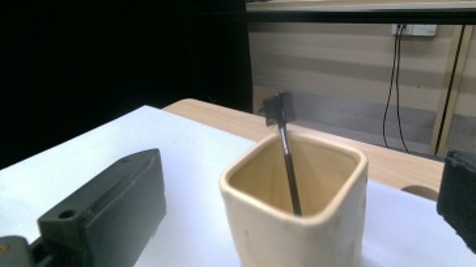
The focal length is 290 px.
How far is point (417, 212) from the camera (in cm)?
28.2
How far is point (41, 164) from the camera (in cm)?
44.2
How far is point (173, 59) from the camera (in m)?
1.457
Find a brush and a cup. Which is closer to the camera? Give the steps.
Brush: at (279, 105), depth ≈ 21.8 cm
Cup: at (298, 250), depth ≈ 15.9 cm
Comparison: 15.9 < 21.8
Closer to the camera: cup
